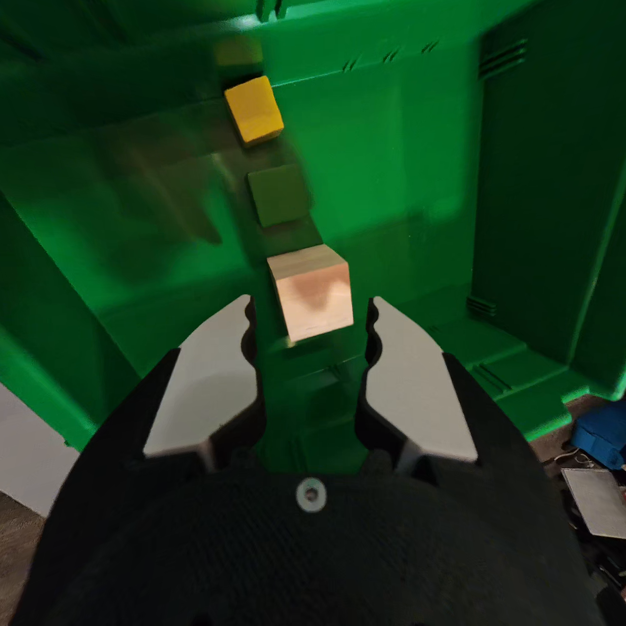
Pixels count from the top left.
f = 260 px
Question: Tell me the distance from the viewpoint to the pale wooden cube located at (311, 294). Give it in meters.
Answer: 0.14

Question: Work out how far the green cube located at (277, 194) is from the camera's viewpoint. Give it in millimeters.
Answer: 128

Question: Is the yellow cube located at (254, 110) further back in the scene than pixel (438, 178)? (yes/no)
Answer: no

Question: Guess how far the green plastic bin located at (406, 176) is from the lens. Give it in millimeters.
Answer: 168

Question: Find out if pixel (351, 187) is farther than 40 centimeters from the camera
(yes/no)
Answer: no

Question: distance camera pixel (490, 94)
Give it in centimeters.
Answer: 16

